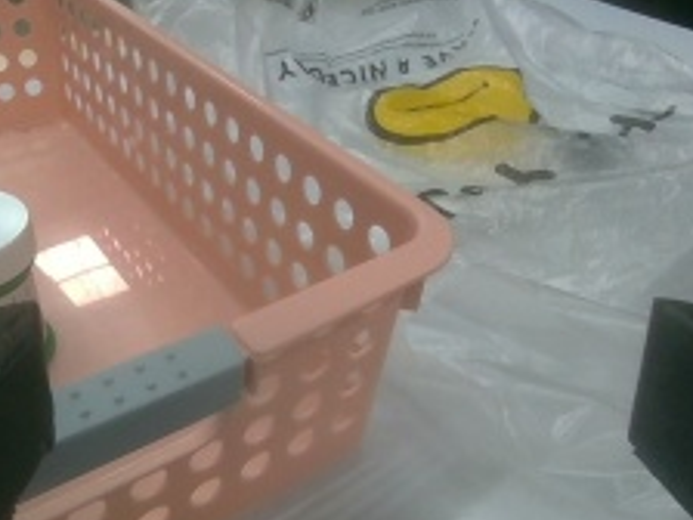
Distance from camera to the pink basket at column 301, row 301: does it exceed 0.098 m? Yes
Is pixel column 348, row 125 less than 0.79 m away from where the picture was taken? Yes
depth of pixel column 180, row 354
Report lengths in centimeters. About 12.1 cm
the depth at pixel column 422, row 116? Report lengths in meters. About 0.398 m
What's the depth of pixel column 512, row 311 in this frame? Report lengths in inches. About 10.9 in
